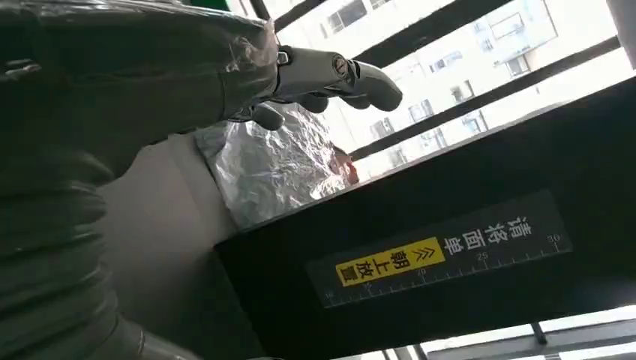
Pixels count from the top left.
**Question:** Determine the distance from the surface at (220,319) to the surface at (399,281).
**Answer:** 17.1 centimeters

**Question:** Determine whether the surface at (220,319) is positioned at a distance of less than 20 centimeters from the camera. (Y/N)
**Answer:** N

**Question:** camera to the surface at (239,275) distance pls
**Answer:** 33.5 centimeters

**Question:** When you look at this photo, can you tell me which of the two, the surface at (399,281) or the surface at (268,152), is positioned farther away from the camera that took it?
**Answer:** the surface at (268,152)

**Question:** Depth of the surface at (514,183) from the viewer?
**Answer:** 23.3 centimeters

